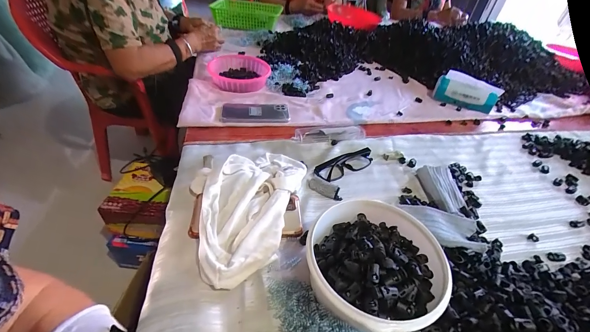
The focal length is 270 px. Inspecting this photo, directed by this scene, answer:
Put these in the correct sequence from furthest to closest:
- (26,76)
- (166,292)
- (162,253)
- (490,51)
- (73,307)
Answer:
1. (26,76)
2. (490,51)
3. (162,253)
4. (166,292)
5. (73,307)

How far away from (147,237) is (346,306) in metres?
0.708

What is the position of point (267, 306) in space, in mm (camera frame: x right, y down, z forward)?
(-33, 171, 332)

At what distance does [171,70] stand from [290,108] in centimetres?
48.2

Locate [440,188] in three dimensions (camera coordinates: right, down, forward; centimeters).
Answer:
(25.6, 3.9, 47.6)

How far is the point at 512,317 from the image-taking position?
0.294 metres

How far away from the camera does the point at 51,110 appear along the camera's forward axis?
4.266 ft

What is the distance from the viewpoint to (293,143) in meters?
0.588

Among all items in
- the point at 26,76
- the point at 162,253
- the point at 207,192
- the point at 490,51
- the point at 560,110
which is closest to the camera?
the point at 162,253

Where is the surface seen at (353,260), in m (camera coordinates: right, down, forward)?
(0.067, 0.108, 0.311)

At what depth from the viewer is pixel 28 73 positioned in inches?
47.40

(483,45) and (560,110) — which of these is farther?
(483,45)

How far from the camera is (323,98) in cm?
81.3

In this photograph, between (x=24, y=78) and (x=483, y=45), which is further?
(x=24, y=78)

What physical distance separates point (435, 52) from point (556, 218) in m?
0.651

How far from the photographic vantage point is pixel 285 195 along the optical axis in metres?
0.420

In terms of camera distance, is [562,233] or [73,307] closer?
[73,307]

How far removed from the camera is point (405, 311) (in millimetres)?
285

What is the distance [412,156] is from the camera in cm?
59.1

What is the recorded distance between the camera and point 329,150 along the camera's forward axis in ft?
1.858

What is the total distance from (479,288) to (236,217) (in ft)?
1.068

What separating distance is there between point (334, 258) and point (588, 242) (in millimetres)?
444

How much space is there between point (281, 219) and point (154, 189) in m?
0.563
